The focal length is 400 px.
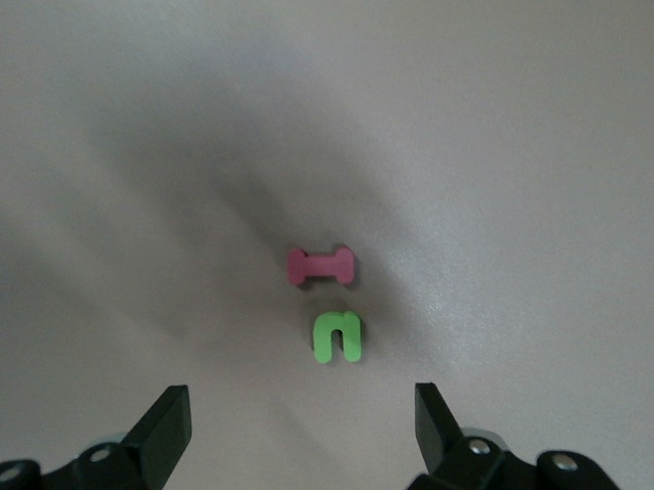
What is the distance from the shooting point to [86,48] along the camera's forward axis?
18.6cm

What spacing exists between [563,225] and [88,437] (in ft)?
0.880

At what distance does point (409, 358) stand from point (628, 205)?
0.436 ft

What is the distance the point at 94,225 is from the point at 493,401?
22.2cm

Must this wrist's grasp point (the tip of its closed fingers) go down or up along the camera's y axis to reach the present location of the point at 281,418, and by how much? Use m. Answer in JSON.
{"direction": "down", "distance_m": 0.030}

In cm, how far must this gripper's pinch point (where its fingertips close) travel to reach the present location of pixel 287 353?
4.0

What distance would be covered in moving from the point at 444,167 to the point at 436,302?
2.64 inches

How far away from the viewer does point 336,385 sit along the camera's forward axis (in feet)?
0.669

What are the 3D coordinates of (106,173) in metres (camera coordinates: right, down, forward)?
(-0.109, -0.036, 0.193)

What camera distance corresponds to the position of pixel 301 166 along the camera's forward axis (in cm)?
19.2

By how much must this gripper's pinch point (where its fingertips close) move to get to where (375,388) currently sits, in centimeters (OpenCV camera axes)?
(3.5, 1.4, 4.0)

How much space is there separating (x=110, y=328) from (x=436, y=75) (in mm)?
205

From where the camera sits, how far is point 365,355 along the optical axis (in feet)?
0.664

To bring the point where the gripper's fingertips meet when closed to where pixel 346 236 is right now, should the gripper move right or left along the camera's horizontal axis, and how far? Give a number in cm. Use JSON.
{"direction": "right", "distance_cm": 2.0}

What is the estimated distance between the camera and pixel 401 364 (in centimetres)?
20.3

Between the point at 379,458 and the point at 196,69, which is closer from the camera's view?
the point at 196,69

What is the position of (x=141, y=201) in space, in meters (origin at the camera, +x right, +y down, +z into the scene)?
(-0.093, -0.022, 0.194)

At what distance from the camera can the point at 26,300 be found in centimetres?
19.9

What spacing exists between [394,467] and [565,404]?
95mm

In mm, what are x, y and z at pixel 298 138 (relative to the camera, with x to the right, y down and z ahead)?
(-15, -52, 191)

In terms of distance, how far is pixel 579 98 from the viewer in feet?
0.618

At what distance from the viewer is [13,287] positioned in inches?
7.81

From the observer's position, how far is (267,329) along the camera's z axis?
201 millimetres
